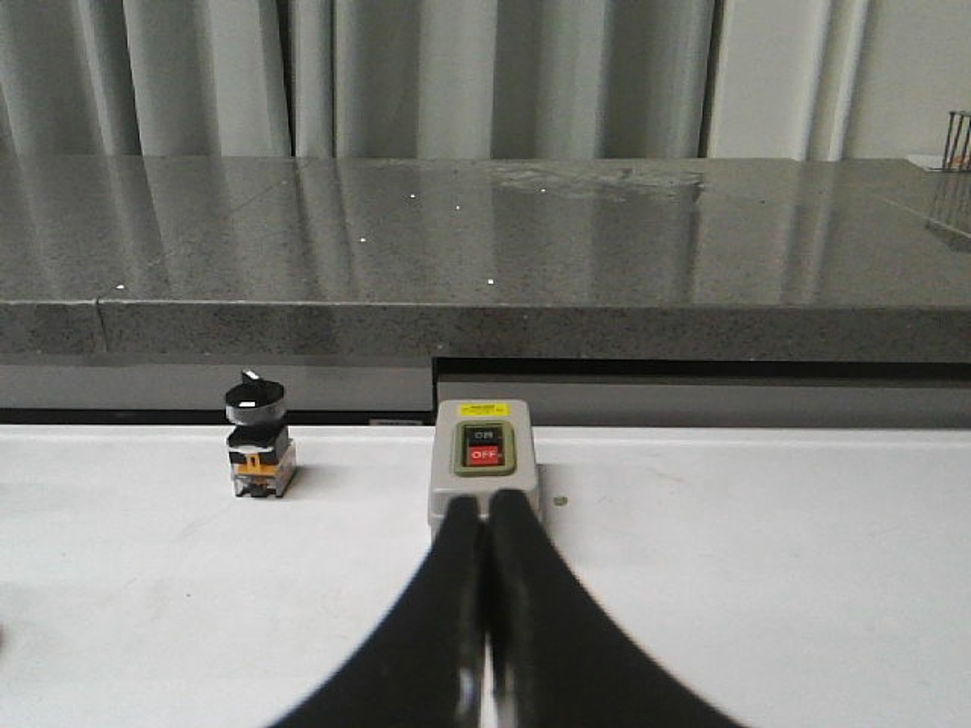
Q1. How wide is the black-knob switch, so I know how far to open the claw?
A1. about 3.2 centimetres

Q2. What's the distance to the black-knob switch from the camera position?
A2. about 42.5 centimetres

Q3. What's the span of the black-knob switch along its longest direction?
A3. about 7.4 centimetres

